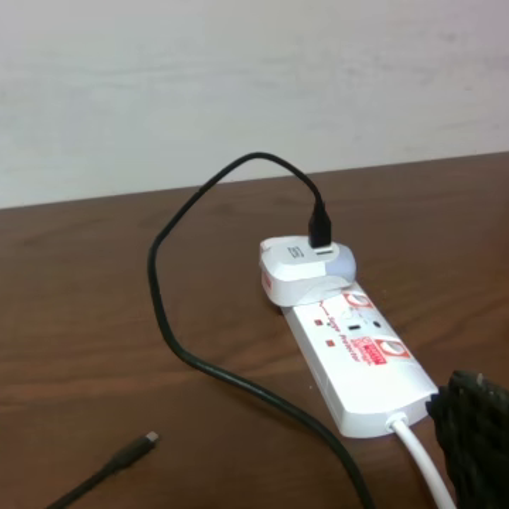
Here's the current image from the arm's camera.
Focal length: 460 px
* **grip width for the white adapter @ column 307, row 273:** 0.07 m.
